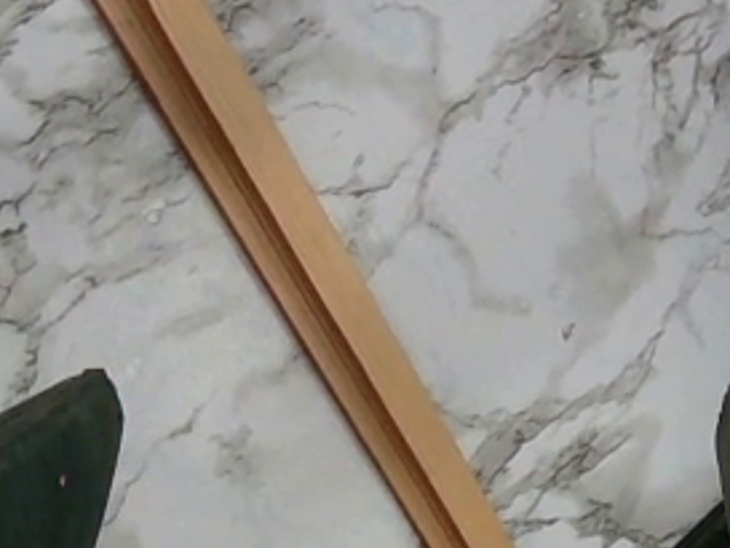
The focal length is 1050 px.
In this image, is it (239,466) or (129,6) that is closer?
(129,6)

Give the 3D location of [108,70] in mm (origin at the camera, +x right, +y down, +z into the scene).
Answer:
(-68, -54, 287)

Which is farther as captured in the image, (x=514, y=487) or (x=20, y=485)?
(x=514, y=487)

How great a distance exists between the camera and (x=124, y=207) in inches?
11.48

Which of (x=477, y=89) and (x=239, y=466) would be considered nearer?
(x=239, y=466)

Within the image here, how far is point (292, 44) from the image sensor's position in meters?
0.31

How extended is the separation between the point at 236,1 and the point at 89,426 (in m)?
0.19

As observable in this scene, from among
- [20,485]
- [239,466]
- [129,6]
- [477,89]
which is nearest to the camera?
[20,485]

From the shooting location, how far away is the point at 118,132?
289mm

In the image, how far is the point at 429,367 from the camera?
34.4 cm

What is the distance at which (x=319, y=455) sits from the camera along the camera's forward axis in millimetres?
326

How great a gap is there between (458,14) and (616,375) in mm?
146

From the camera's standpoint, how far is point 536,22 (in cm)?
35.8

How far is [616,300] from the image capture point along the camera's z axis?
0.38 metres

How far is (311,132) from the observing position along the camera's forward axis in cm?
31.8

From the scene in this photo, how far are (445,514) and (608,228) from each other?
12.2 centimetres

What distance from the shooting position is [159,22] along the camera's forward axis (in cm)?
27.4

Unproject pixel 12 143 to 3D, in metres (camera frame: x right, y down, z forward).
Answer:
(-0.089, -0.033, 0.276)

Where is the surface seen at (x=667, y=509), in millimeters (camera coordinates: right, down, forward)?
(120, 93, 405)

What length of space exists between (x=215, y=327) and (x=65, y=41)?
88 millimetres

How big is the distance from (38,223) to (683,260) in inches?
9.49

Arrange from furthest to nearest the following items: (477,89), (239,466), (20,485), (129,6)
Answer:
(477,89) > (239,466) > (129,6) > (20,485)

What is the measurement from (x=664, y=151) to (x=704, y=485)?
137mm
